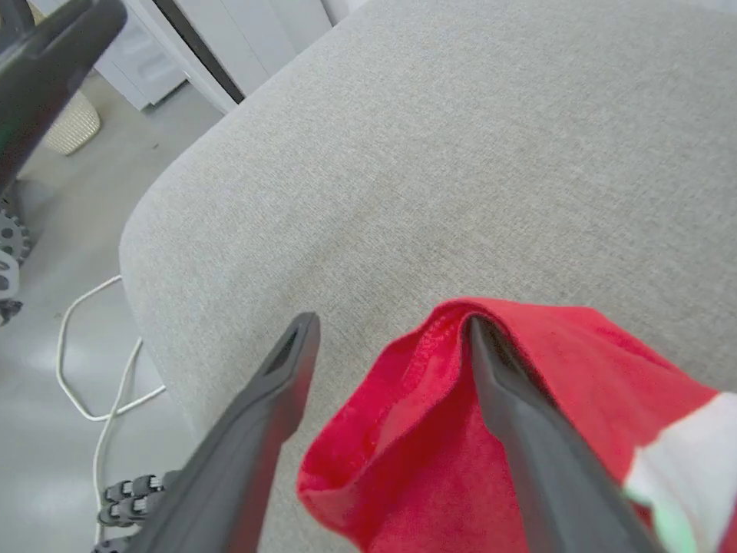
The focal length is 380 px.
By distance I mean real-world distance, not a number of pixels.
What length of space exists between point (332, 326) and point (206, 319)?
110 mm

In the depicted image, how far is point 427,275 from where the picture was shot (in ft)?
0.680

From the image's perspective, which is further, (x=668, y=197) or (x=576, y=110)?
(x=576, y=110)

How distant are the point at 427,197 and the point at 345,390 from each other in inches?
4.90

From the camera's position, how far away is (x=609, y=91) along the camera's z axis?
229 millimetres

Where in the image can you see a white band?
(735, 438)

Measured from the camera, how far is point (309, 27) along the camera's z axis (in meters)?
0.941

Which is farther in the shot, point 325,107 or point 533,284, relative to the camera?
point 325,107

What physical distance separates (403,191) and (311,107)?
166mm

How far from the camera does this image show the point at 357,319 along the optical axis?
217 millimetres

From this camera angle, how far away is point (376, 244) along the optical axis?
0.767ft

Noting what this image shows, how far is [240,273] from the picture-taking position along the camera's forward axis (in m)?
0.284

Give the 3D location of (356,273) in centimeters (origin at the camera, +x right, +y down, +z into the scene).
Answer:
(-0.7, -0.1, 23.1)

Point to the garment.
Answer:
(435,429)

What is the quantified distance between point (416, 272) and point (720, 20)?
0.945 feet

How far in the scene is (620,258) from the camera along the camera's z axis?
6.70 inches

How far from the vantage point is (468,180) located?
0.752 ft

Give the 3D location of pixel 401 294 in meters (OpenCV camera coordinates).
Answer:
(0.018, 0.010, 0.210)

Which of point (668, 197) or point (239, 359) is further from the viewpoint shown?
point (239, 359)
